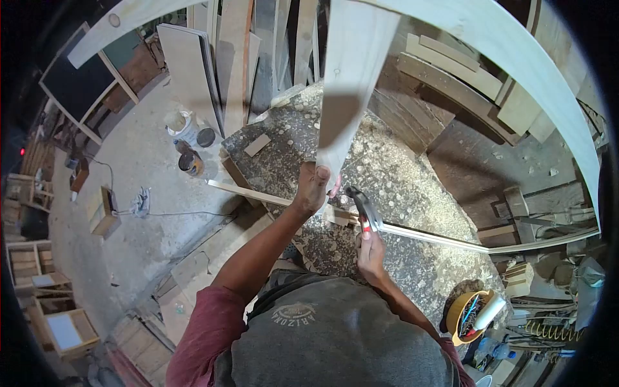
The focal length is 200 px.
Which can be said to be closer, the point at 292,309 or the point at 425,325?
the point at 292,309

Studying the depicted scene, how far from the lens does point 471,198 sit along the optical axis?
84.6 centimetres

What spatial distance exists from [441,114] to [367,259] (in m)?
0.749

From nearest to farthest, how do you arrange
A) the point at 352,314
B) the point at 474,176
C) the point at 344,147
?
the point at 344,147 < the point at 352,314 < the point at 474,176

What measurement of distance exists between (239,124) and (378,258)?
882mm

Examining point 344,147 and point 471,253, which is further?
point 471,253

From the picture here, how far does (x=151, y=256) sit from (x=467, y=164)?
6.291 ft

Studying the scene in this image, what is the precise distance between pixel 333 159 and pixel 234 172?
726mm

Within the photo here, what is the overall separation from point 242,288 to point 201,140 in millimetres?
1202

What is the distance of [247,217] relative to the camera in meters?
1.340

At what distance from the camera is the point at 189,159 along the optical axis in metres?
1.075

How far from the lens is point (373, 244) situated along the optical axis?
38.8cm

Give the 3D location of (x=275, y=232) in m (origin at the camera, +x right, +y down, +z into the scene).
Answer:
(-0.057, 0.062, 0.333)

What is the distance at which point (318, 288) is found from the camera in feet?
1.103

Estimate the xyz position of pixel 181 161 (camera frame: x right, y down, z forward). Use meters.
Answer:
(-0.783, -0.216, 1.038)

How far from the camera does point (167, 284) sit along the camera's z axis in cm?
119.4

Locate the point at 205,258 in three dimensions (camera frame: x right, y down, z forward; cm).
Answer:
(-75.9, 45.2, 127.8)

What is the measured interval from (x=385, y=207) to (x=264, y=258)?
48.1cm

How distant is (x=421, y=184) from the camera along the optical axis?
0.686 meters

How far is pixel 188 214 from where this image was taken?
1.098 m

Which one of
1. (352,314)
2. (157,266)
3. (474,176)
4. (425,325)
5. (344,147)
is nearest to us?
(344,147)

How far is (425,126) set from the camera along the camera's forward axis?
0.833 meters

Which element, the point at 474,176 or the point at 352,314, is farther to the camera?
the point at 474,176
